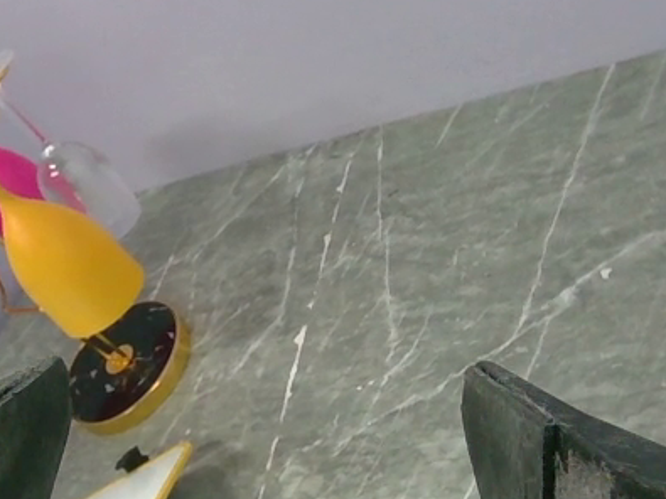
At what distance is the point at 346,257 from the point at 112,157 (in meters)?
0.426

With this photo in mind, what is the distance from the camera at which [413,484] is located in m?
0.463

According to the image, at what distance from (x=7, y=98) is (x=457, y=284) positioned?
641 millimetres

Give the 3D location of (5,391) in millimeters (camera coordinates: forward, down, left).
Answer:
(111, 25, 58)

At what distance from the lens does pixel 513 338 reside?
0.506 meters

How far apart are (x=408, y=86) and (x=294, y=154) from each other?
0.166 metres

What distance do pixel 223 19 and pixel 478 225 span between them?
13.49 inches

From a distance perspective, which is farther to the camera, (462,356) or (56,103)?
(56,103)

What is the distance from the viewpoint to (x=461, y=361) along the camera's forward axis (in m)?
0.513

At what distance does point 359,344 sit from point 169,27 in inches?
16.14

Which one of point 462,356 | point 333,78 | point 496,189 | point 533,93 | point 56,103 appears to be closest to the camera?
point 462,356

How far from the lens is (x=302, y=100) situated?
767 millimetres

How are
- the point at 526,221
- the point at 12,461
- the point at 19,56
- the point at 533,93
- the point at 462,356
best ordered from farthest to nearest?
1. the point at 19,56
2. the point at 533,93
3. the point at 526,221
4. the point at 462,356
5. the point at 12,461

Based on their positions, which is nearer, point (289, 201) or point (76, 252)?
point (76, 252)

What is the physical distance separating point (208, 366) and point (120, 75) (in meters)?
0.377

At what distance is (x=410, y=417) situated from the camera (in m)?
0.500

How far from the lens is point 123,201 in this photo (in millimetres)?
621

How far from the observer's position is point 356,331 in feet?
1.911

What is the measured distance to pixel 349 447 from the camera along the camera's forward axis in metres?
0.506

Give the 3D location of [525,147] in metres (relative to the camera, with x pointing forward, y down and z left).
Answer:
(0.637, -0.094, -0.178)

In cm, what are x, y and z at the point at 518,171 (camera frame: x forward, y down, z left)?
(62.0, -7.0, -16.8)

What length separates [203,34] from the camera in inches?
28.45

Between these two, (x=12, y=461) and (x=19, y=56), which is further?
(x=19, y=56)
